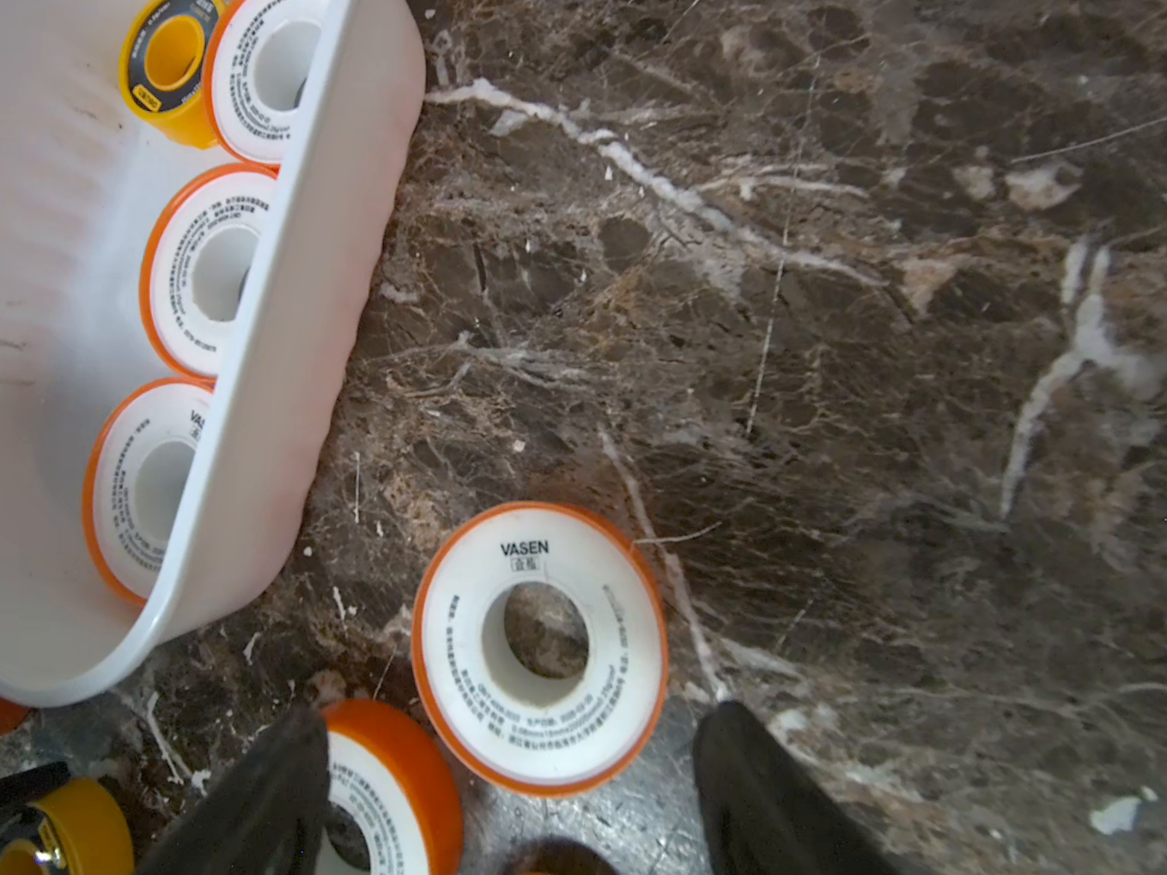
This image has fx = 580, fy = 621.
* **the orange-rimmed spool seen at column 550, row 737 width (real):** 7.1 centimetres
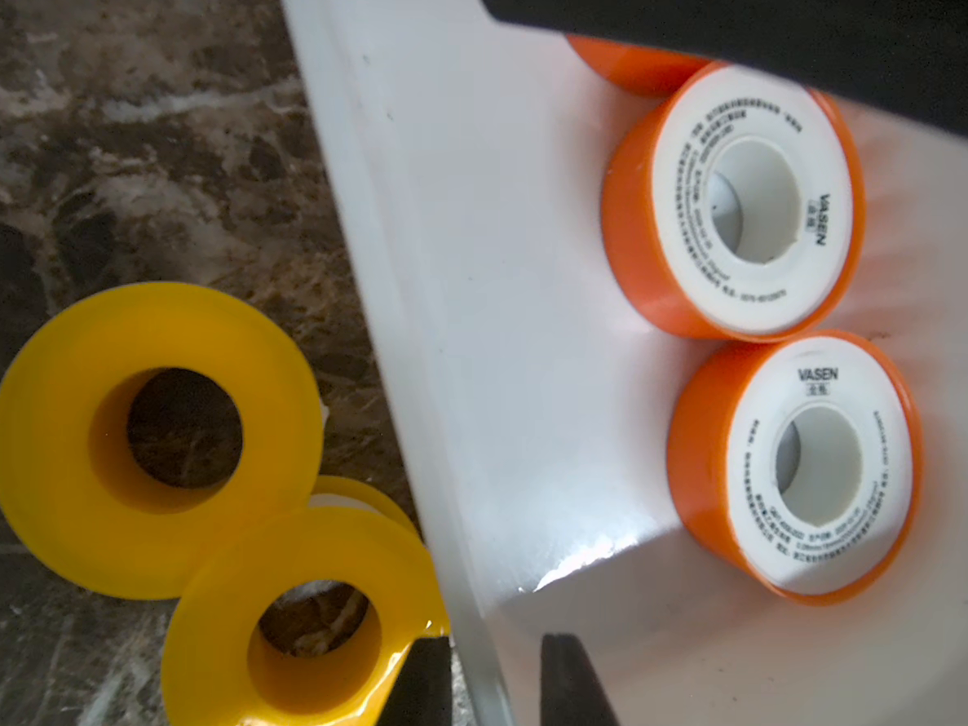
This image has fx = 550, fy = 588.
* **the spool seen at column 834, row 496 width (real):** 7.6 centimetres
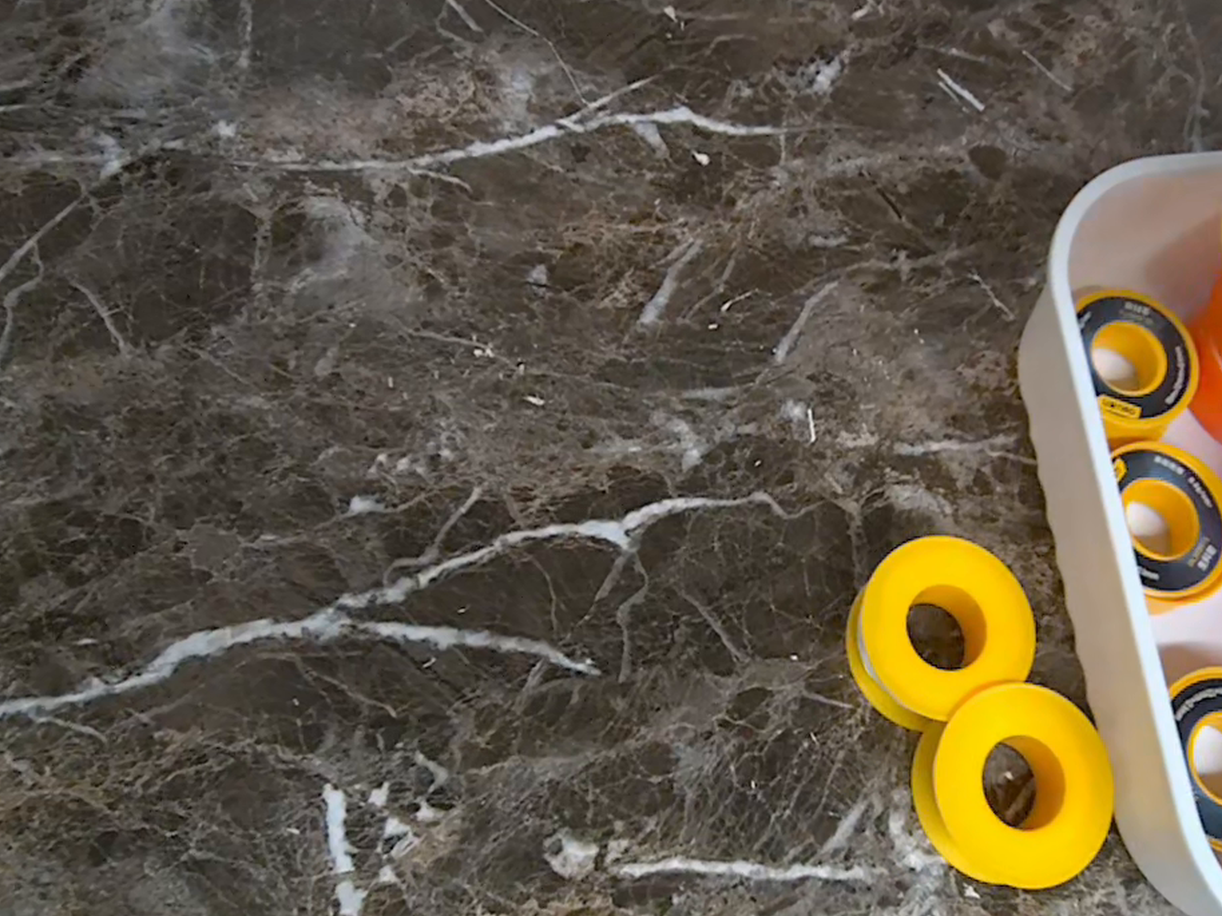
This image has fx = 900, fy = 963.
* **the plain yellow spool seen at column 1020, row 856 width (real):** 6.0 centimetres
